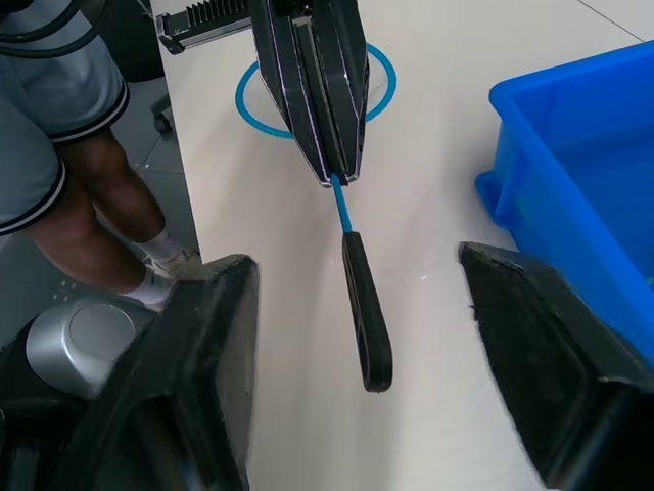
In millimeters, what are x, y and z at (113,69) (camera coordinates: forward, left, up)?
(627, 337, 273)

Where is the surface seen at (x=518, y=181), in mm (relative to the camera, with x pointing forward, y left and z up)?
(228, -110, 35)

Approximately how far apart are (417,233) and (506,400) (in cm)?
20.9

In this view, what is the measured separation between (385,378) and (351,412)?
0.487ft

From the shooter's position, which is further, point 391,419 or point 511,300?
point 391,419

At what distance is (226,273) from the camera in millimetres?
77

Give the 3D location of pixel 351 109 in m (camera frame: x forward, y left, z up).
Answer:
(0.122, -0.007, 0.040)

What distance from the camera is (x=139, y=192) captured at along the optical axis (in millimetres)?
856

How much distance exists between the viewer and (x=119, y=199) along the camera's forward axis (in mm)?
834

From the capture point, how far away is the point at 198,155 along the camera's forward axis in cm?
36.7

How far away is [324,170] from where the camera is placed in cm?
12.4

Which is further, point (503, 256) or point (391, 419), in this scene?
point (391, 419)

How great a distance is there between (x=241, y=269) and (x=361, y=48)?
0.273 ft

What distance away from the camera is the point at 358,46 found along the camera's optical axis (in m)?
0.125

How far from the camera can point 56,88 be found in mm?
572

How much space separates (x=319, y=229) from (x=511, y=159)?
0.452 ft

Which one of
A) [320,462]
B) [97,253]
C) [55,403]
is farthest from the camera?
[97,253]

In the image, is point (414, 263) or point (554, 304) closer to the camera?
point (554, 304)

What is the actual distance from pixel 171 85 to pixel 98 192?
1.544ft

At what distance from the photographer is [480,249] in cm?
9.2

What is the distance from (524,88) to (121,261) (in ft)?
2.804

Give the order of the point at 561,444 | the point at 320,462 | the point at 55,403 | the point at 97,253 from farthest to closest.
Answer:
the point at 97,253, the point at 55,403, the point at 320,462, the point at 561,444

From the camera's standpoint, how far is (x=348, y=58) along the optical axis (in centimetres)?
12.3
